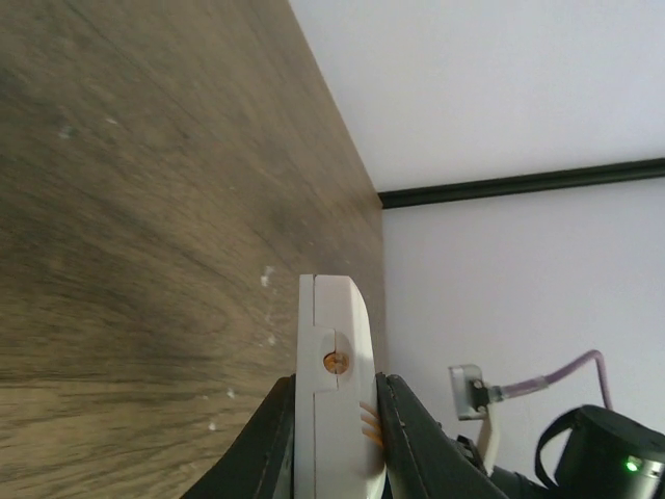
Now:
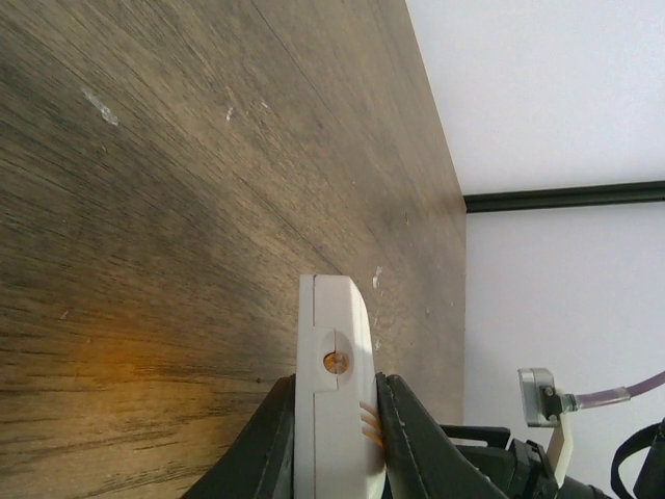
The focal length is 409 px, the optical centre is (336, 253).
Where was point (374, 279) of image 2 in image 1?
[263, 278]
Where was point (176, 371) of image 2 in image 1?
[9, 378]
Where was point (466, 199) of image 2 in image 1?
[381, 195]
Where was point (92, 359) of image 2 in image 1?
out of view
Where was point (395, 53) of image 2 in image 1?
[281, 62]
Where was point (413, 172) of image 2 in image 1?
[310, 174]
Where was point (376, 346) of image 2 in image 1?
[270, 341]
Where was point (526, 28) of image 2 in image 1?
[411, 37]
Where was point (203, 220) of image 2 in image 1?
[37, 235]
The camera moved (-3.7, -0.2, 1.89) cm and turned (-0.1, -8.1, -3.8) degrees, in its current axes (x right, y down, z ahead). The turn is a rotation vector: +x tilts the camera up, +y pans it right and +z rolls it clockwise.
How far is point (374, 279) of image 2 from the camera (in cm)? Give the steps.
Match in image 1: (263, 278)
Lens distortion: small
Without the rotation = (263, 278) rotated by (0.1, 8.1, 3.8) degrees = (320, 274)
Shift in x = 320 − 374 = -54 px
Pixels from centre = 320 − 336 = -16 px
Depth = (focal length × move right − pixels from centre × move ahead) ÷ shift = (409 × (-3.7) − (-16) × 1.89) ÷ (-54) = (-1513.3 − (-30.24)) ÷ (-54) = -1483.06 ÷ (-54) = 27.5 cm
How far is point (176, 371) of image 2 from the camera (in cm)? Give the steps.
Match in image 1: (9, 378)
Lens distortion: small
Without the rotation = (9, 378) rotated by (0.1, 8.1, 3.8) degrees = (88, 347)
Shift in x = 88 − 176 = -88 px
Pixels from centre = 88 − 336 = -248 px
Depth = (focal length × move right − pixels from centre × move ahead) ÷ shift = (409 × (-3.7) − (-248) × 1.89) ÷ (-88) = (-1513.3 − (-468.72)) ÷ (-88) = -1044.58 ÷ (-88) = 11.9 cm
